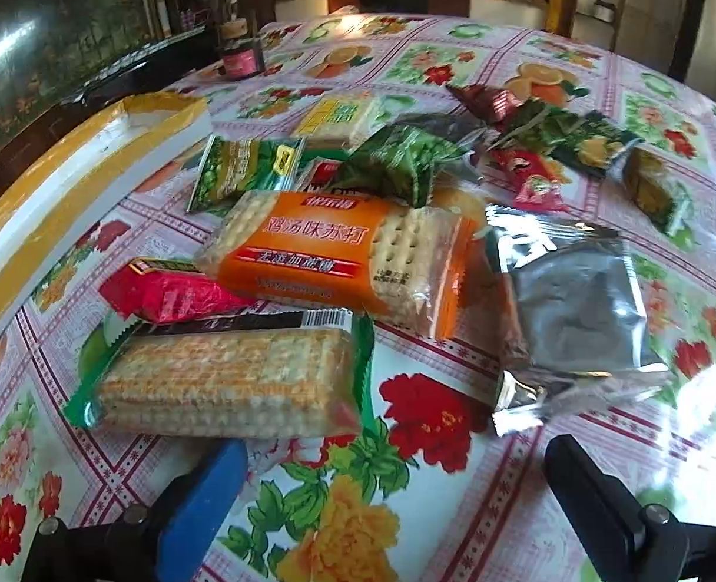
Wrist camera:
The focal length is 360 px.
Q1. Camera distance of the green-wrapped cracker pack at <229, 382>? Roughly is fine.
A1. about 4 inches

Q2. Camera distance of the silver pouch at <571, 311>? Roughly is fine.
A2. about 4 inches

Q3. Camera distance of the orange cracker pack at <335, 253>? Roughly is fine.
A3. about 5 inches

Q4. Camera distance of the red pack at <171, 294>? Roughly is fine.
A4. about 5 inches

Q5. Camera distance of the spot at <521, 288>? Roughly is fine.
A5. about 5 inches

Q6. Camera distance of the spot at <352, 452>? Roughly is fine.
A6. about 4 inches

